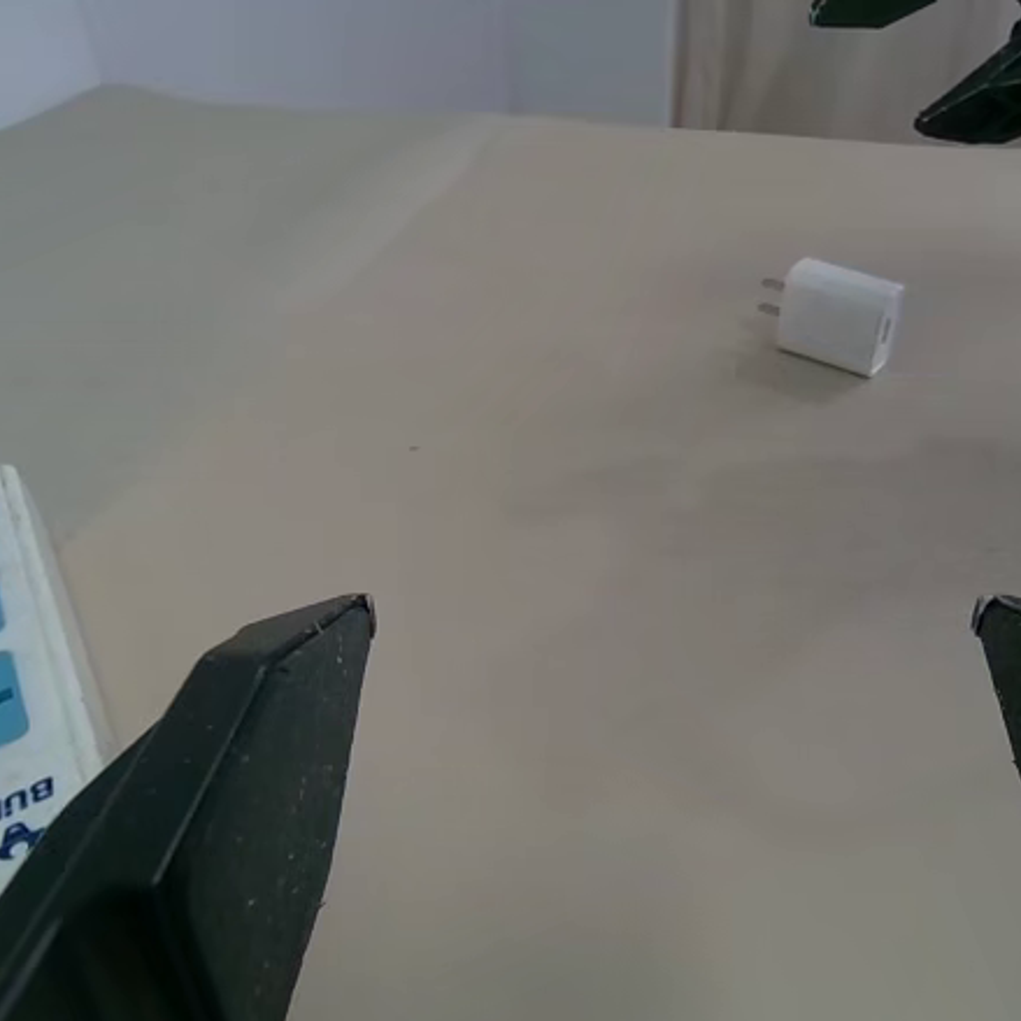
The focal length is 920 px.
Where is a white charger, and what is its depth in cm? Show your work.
Location: (843, 319)
Edge pixels: (773, 299), (896, 334)
Apparent size = sqrt((896 - 773)^2 + (334 - 299)^2) = 128 px
Physical size ≈ 5.3 cm
Depth = focal length * physical size / apparent size = 920 * 5.3 / 128 = 38.1 cm
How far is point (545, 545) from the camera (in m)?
0.314
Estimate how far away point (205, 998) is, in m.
0.063
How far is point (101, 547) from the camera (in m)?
0.319
